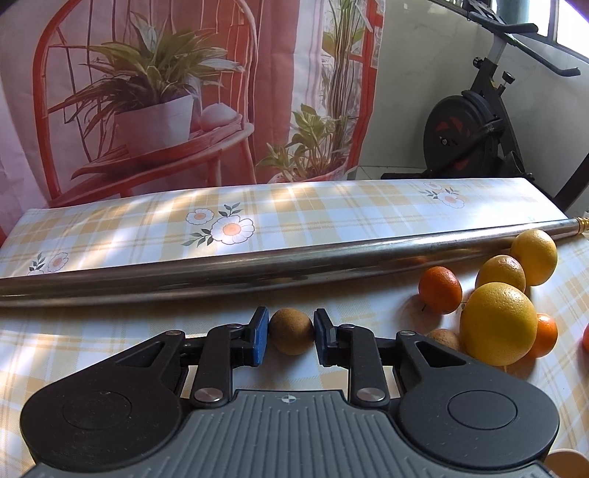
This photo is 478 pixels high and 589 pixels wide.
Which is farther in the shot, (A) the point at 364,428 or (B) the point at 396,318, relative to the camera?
(B) the point at 396,318

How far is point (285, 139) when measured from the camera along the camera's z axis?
2.133 feet

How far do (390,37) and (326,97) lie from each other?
71.1 centimetres

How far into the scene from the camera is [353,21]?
0.534 metres

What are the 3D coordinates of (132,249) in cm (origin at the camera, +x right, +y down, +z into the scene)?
(-13.9, 0.1, 21.7)

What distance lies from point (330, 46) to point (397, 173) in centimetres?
87.2

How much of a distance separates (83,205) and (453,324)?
418 millimetres

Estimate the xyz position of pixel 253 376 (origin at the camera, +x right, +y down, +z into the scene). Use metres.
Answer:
(-0.021, 0.074, 0.147)

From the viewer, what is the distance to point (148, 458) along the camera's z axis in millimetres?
36

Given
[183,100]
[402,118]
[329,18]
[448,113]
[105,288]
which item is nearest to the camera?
[105,288]

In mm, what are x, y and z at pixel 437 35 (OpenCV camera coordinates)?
(734, -1055, 893)

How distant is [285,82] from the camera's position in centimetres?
53.8

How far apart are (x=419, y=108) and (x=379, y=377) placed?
58.33 inches

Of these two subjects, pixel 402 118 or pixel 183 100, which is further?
pixel 402 118

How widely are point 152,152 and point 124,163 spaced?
53 millimetres

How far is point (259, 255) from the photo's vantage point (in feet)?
0.590

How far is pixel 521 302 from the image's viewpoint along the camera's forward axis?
125 mm

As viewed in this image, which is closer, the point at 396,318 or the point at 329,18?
the point at 396,318

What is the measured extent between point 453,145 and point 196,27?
1120 mm

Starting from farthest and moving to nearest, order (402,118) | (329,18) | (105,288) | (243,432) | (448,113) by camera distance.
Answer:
(402,118)
(448,113)
(329,18)
(105,288)
(243,432)

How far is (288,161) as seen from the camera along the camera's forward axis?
70.0cm

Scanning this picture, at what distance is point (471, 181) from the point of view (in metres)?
0.362

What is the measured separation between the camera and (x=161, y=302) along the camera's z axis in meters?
0.176
